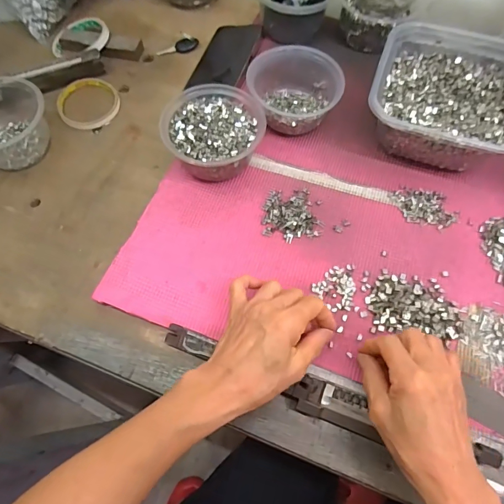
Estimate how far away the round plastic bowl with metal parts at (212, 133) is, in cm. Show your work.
Endpoints: (159, 131), (265, 131)
Physical size ≈ 12.6 cm
Size in pixels = 265 − 159 = 106 px
Focal length ≈ 390 px
Distance = focal length × physical size / size in pixels = 390 × 12.6 / 106 = 46.4 cm
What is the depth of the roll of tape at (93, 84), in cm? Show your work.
Endpoints: (56, 104), (120, 104)
Physical size ≈ 8.9 cm
Size in pixels = 120 − 56 = 64 px
Distance = focal length × physical size / size in pixels = 390 × 8.9 / 64 = 54.2 cm
